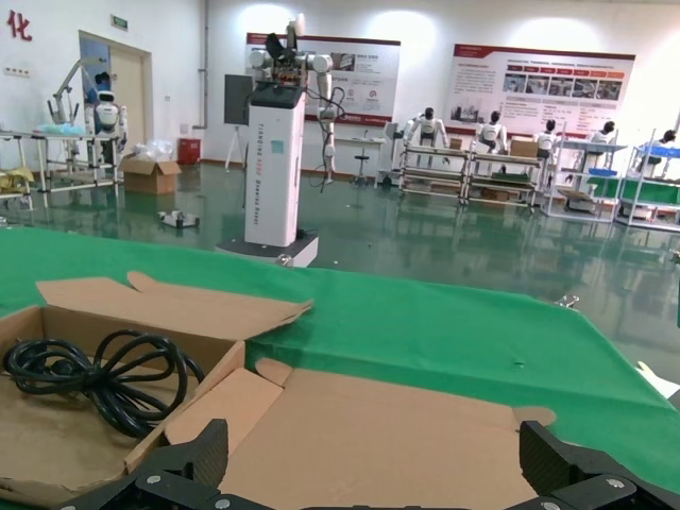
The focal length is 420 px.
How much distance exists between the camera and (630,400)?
0.476 metres

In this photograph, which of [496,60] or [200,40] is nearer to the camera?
[496,60]

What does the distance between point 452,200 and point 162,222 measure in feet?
13.849

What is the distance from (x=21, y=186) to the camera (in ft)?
13.114

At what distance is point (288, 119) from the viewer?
2.418 m

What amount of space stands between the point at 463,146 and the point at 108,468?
21.960ft

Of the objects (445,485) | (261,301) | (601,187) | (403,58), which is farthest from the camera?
(403,58)

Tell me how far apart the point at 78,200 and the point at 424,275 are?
3.765 meters

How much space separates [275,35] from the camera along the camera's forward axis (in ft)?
8.122

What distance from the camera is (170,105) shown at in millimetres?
6692

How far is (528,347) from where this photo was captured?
57.3 cm

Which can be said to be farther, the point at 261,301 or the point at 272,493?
the point at 261,301

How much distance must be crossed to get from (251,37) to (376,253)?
479.8 cm

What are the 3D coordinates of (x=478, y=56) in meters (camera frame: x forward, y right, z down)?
(6.079, 2.005, -2.954)

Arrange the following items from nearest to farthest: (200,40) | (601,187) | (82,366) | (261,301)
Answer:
(82,366), (261,301), (601,187), (200,40)

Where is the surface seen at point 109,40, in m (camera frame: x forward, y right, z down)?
(5.717, -3.228, -3.011)

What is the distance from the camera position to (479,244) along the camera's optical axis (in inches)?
168.35

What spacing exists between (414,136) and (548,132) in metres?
1.946

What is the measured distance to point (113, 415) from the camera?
0.347 m

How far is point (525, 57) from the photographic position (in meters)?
5.954

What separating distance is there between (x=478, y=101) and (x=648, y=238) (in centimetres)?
296.1

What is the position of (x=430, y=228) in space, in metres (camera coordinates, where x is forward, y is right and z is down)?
(4.701, 0.997, -0.322)

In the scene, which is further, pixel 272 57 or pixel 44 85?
pixel 44 85
